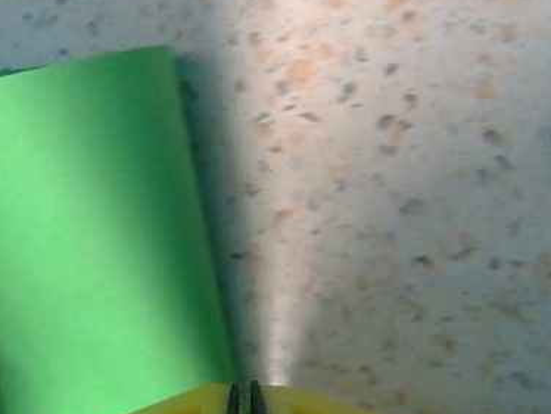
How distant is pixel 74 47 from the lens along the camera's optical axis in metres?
0.121

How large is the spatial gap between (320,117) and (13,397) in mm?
103

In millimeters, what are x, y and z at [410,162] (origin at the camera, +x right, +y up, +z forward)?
(20, 7, 88)

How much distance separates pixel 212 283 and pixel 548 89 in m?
0.063

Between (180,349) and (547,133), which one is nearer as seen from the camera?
(547,133)

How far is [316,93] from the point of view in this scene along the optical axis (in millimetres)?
94

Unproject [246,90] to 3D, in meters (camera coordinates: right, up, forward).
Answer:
(-0.005, 0.020, 0.100)

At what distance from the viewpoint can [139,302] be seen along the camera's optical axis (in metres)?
0.106

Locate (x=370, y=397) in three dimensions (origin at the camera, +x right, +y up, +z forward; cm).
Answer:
(1.5, -3.1, 9.4)

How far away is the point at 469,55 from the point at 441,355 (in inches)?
1.73

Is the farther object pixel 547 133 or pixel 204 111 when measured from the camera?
pixel 204 111

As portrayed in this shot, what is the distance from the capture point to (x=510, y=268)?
82 millimetres

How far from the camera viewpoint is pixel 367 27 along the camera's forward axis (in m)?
0.089

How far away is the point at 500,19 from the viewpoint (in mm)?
80

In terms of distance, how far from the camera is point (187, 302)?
0.339ft

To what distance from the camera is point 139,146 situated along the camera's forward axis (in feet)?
0.317

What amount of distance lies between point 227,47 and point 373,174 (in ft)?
0.115

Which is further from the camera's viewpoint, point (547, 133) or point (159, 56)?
point (159, 56)

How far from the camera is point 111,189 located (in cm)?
9.7

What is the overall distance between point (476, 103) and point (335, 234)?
0.029m
